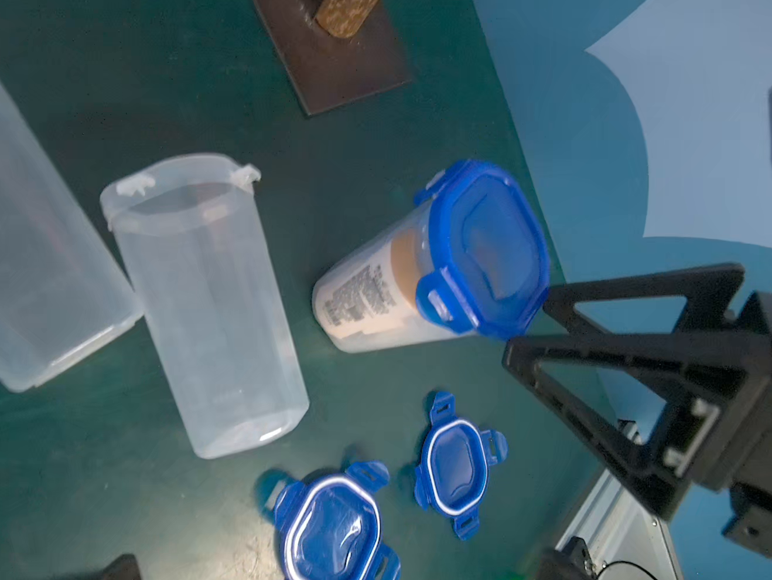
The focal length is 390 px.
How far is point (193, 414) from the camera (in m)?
0.212
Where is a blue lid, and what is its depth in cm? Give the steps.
Location: (485, 288)
Endpoints: (481, 161), (483, 334)
Apparent size = √((483 − 481)² + (334 − 161)²) = 173 px
Physical size ≈ 8.3 cm
Distance = focal length × physical size / apparent size = 390 × 8.3 / 173 = 18.7 cm
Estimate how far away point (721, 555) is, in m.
0.537
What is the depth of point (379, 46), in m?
0.362
